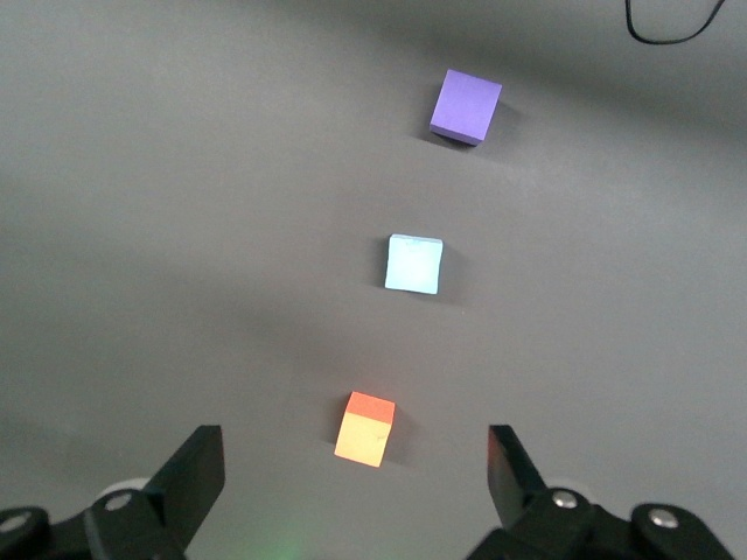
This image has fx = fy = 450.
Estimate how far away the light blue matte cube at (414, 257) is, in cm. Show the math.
Actual size ≈ 6.5 cm
Edges: (410, 291), (417, 237)
Size in pixels = √((417 − 410)² + (291 − 237)²) = 54 px
Distance from the camera = focal length × actual size / size in pixels = 450 × 6.5 / 54 = 54.2 cm
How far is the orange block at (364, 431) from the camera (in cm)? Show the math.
Actual size ≈ 8.4 cm
Edges: (356, 461), (374, 397)
Size in pixels = √((374 − 356)² + (461 − 397)²) = 66 px
Distance from the camera = focal length × actual size / size in pixels = 450 × 8.4 / 66 = 57.3 cm
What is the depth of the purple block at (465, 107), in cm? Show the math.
Actual size ≈ 6.2 cm
Edges: (437, 99), (492, 116)
Size in pixels = √((492 − 437)² + (116 − 99)²) = 58 px
Distance from the camera = focal length × actual size / size in pixels = 450 × 6.2 / 58 = 48.1 cm
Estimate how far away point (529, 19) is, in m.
0.52
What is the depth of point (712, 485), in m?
0.59
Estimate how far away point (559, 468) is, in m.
0.60
